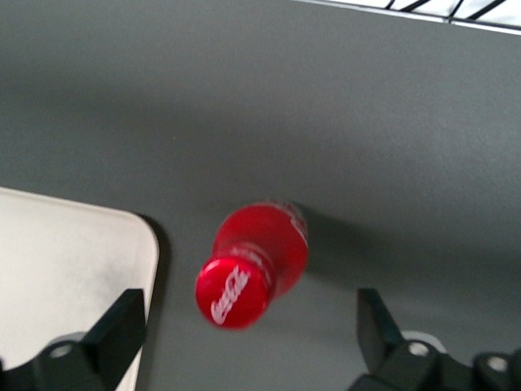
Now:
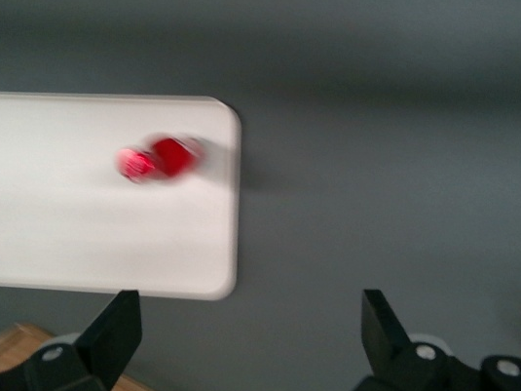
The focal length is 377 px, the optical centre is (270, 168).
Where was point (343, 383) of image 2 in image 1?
out of view
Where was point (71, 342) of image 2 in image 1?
on the gripper
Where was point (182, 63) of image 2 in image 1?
[109, 168]
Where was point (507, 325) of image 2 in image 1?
out of view
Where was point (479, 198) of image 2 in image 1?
out of view
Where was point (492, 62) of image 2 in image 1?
out of view
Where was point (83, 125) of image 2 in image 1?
out of view
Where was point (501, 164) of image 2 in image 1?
out of view
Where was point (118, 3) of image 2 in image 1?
[32, 63]
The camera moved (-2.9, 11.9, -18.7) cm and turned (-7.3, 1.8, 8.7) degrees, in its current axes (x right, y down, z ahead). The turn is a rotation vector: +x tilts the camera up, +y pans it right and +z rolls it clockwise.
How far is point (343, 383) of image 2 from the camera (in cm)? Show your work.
Same point in image 1: out of view, so can't triangulate
Depth ≈ 50.8 cm
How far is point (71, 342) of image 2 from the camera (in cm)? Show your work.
Same point in image 1: it moves with the camera, so can't triangulate
Depth ≈ 10.8 cm
